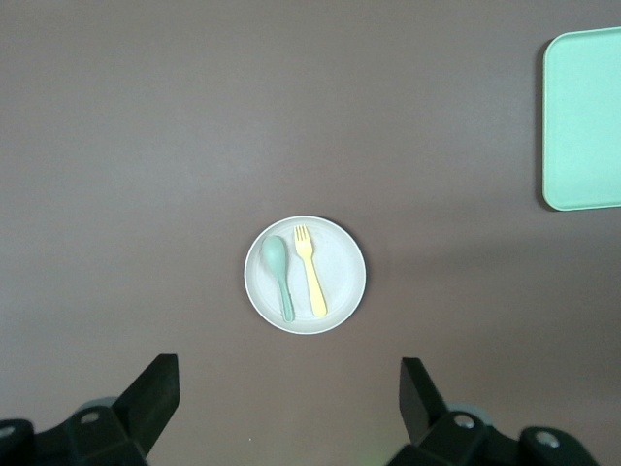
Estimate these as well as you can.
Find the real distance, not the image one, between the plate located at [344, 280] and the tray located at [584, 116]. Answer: 45.2 cm
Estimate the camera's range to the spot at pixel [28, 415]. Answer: 70.2 cm
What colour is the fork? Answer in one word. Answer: yellow
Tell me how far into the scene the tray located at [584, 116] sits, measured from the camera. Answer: 57.6 cm
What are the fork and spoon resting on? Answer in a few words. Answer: a round white plate
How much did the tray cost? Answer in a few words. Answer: can't tell from the photo
